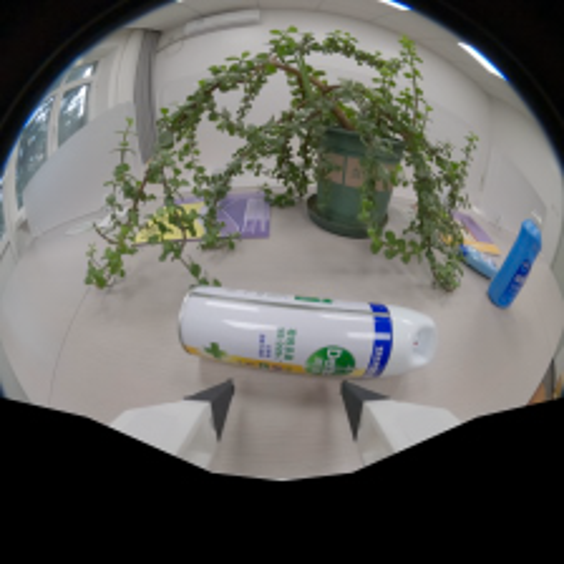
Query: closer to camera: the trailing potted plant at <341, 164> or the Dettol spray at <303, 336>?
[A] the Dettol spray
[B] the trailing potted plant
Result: [A]
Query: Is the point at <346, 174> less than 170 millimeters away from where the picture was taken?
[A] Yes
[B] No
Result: [B]
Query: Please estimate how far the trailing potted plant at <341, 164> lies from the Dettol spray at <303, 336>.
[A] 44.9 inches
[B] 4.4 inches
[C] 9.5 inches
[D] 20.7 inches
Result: [C]
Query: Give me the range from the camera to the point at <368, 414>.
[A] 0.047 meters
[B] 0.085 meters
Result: [B]
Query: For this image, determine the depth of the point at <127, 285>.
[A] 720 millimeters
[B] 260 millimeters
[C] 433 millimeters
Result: [B]
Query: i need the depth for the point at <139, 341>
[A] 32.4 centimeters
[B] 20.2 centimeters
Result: [B]
